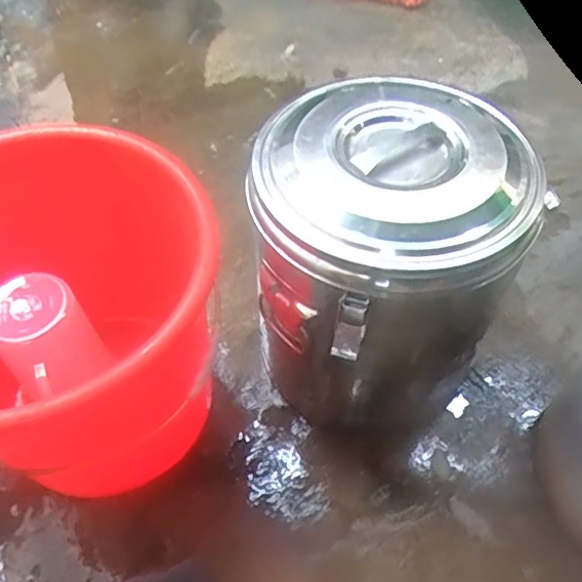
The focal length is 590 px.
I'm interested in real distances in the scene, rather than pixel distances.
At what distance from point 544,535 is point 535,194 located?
1.467ft

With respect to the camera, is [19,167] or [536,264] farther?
[536,264]

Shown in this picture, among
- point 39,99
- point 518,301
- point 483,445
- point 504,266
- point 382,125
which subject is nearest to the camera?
point 504,266

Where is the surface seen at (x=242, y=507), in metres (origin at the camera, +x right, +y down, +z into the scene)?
(-0.067, 0.297, 0.811)

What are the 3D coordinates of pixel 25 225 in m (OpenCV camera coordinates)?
(-0.370, -0.091, 0.822)

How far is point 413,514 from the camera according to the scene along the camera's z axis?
0.789m

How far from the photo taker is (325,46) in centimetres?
136.9

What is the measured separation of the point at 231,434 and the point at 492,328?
449mm

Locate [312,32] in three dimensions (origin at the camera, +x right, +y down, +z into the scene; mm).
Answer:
(49, -602, 1374)

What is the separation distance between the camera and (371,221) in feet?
1.998

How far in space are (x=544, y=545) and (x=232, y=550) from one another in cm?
40.4

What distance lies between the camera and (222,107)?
1.305 metres

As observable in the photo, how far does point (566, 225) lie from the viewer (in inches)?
43.45

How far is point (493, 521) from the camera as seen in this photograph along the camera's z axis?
783 millimetres

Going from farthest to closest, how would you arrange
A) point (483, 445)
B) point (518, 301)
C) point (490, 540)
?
1. point (518, 301)
2. point (483, 445)
3. point (490, 540)

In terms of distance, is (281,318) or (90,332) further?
(90,332)

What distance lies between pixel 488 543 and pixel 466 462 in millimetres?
109

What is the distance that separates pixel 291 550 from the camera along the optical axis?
0.774m

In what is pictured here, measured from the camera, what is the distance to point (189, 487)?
0.829 m

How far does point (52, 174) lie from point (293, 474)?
1.688 ft

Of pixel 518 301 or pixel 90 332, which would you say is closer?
pixel 90 332

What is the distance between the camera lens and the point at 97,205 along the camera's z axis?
84.8 centimetres

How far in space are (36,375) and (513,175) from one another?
0.640 metres
